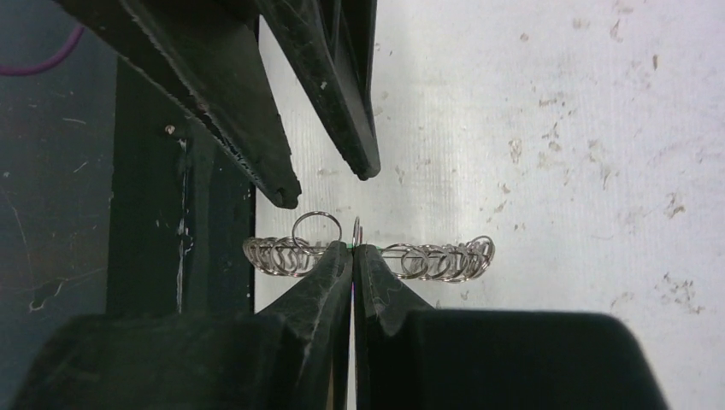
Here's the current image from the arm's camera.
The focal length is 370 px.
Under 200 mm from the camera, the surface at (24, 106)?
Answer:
no
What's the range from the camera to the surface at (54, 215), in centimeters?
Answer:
34.4 cm
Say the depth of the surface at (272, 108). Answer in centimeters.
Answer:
13.3 cm
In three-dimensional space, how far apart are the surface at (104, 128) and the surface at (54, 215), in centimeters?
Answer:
9.4 cm
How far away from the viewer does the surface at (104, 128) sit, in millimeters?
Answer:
348 mm
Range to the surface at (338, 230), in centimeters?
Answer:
32.1 cm
